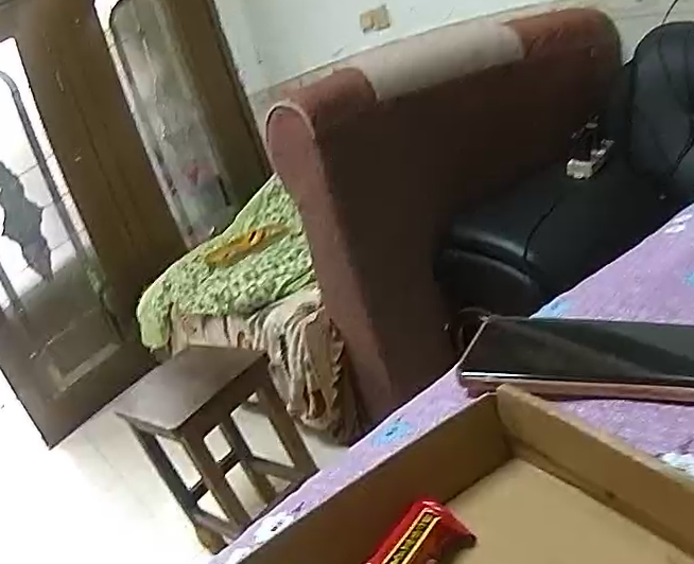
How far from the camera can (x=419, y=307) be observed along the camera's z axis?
1427 millimetres

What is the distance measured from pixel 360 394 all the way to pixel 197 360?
1.337 ft

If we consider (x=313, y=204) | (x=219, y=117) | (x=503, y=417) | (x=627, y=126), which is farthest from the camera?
(x=219, y=117)

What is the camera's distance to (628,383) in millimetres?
307

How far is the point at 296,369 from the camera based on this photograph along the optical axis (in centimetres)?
168.6

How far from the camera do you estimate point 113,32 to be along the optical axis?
2.889m

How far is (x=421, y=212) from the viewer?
4.537 ft

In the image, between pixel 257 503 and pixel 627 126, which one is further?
pixel 257 503

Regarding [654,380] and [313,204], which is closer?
[654,380]

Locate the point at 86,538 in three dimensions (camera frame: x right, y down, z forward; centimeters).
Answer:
(-92.7, 76.8, 197.3)

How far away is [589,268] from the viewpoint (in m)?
1.223

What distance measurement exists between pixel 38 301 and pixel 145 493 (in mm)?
1248

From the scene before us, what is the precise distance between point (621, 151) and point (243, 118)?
2290 mm

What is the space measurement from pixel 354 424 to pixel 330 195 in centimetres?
60.7

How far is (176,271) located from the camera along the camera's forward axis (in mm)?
2447

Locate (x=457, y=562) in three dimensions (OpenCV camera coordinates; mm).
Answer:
(45, 118, 255)

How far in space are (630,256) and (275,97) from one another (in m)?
2.955

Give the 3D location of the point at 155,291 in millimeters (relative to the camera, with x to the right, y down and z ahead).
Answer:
(-740, -1, 2455)

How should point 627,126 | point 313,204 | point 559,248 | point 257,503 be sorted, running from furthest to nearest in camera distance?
point 257,503 → point 627,126 → point 313,204 → point 559,248

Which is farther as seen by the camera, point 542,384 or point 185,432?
point 185,432

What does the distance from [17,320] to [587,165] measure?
2.465 metres

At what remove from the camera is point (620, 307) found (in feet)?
1.307

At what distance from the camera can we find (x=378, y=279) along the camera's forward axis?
1.368m
